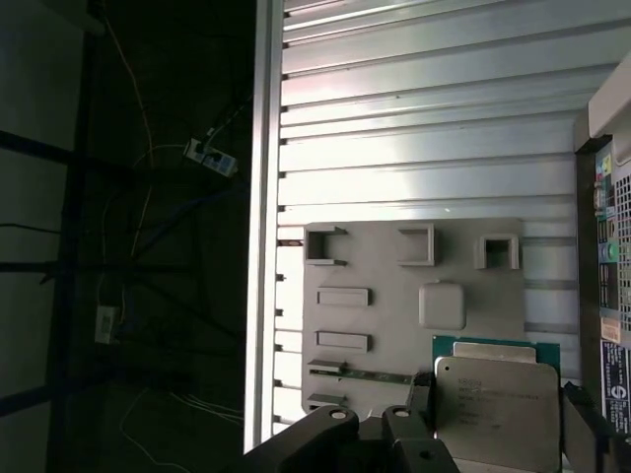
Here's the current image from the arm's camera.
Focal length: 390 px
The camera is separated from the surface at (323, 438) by 0.113 m.
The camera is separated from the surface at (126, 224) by 1.543 m.
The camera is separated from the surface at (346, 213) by 0.405 m.
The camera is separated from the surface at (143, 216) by 1.521 m.
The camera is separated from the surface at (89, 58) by 1.633 m.
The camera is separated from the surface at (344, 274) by 0.395 m.
